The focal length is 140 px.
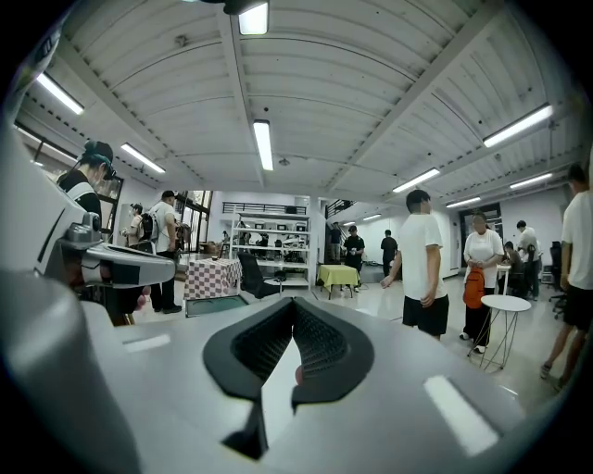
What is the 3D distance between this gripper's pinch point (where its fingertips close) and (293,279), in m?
3.80

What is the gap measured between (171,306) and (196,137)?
288.9cm

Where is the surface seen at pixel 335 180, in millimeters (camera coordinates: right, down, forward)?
(1025, -1394, 3424)

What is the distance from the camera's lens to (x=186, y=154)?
2392mm

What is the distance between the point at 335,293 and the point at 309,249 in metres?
1.29

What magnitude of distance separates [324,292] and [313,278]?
58.0 cm

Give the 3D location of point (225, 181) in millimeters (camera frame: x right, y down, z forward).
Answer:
(-2150, -1600, 3911)

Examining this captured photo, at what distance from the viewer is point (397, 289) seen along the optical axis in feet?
10.36

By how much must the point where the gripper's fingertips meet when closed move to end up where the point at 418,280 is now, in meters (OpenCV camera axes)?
(0.967, 0.308, 0.767)

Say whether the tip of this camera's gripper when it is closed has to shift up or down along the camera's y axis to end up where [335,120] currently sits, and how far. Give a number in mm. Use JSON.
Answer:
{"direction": "up", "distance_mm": 1720}

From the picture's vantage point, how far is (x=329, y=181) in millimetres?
3756

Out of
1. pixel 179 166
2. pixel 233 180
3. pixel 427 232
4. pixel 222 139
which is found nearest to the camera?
pixel 427 232

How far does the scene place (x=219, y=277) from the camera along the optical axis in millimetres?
1796

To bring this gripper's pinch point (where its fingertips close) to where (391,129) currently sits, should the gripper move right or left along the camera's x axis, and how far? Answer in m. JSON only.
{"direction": "right", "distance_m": 1.349}

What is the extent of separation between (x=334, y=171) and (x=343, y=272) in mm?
2352

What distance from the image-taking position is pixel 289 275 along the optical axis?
3.83 meters

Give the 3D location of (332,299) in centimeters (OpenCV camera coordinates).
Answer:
(75.8, 137.2, 275.2)

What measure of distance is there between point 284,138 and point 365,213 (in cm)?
432.4

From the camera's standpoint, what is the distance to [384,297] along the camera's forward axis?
272.6cm

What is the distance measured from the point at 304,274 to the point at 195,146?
408.5cm

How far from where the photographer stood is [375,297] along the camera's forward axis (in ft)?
9.04

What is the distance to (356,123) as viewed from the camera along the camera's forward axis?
1696 millimetres

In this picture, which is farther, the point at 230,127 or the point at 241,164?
the point at 241,164

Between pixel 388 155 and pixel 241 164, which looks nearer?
pixel 388 155

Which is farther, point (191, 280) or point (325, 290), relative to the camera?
point (325, 290)

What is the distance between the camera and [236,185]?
13.076 feet

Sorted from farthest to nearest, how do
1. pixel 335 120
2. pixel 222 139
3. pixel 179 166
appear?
1. pixel 179 166
2. pixel 222 139
3. pixel 335 120
